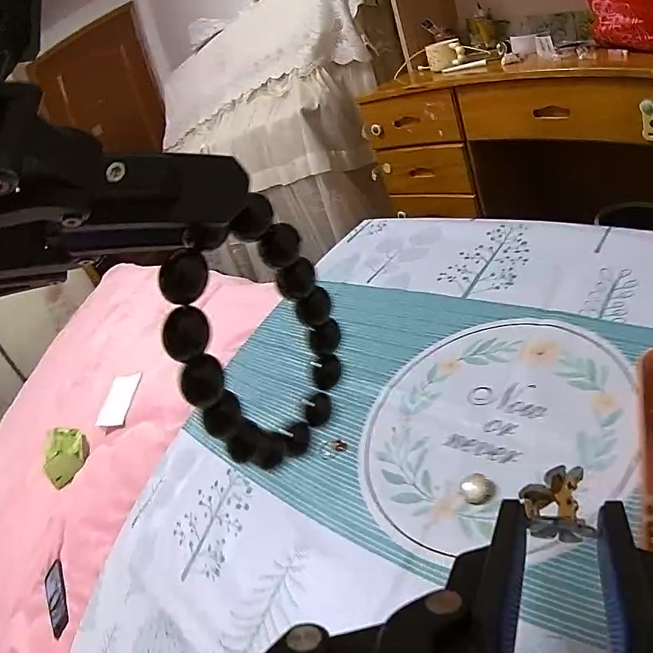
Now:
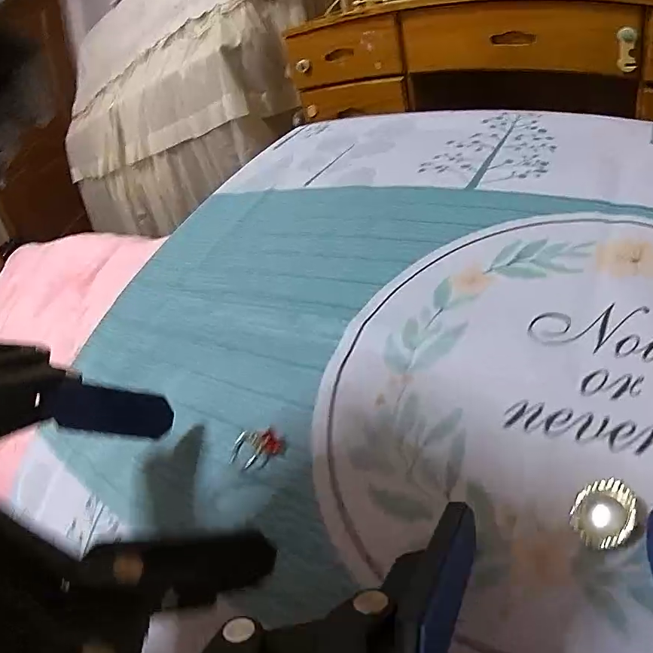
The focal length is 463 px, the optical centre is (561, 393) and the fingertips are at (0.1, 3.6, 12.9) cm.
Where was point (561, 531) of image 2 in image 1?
[455, 494]
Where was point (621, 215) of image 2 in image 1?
[546, 320]
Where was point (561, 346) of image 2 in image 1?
[482, 405]
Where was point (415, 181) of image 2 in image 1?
[433, 289]
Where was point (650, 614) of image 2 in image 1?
[482, 535]
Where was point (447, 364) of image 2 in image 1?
[426, 413]
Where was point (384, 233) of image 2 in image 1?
[409, 328]
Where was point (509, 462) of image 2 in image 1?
[442, 462]
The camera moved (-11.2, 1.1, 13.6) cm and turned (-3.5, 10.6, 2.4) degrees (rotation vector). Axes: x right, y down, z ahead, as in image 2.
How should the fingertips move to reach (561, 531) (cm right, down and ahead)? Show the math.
Same point in image 1: (455, 494)
Lens distortion: small
Corrected for the turn = (455, 494) rotated by (3.5, -10.6, -2.4) degrees = (366, 476)
Shift in x = 366 - 561 = -195 px
Pixels from centre = 366 - 561 = -195 px
Depth = (focal length * move right - pixels from centre * move ahead) / shift = (463 * (-11.2) - (-195) * 13.6) / (-195) = (-5185.6 - (-2652)) / (-195) = -2533.6 / (-195) = 13.0 cm
Right of the camera = (x - centre x) * depth / focal length = (561 - 561) * 13.0 / 463 = 0.0 cm
Down from the camera = (y - centre y) * depth / focal length = (531 - 393) * 13.0 / 463 = 3.9 cm
Offset = (right, down, depth) - fingertips = (0.0, 3.9, 13.0) - (0.1, 3.6, 12.9) = (-0.1, 0.3, 0.1) cm
Would closing now pinch that exact spot? yes
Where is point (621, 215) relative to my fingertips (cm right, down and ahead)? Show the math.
Same point in image 1: (546, 320)
Lens distortion: small
Corrected for the turn = (546, 320) rotated by (3.5, -10.6, -2.4) degrees = (454, 291)
Shift in x = 454 - 621 = -167 px
Pixels from centre = 454 - 561 = -107 px
Depth = (focal length * move right - pixels from centre * move ahead) / shift = (463 * (-11.2) - (-107) * 13.6) / (-167) = (-5185.6 - (-1455.2)) / (-167) = -3730.4 / (-167) = 22.3 cm
Right of the camera ~ 3.1 cm
Down from the camera ~ -9.1 cm
Offset = (right, down, depth) - fingertips = (3.1, -9.1, 22.3) - (0.1, 3.6, 12.9) = (3.0, -12.7, 9.4) cm
Would closing now pinch that exact spot? no
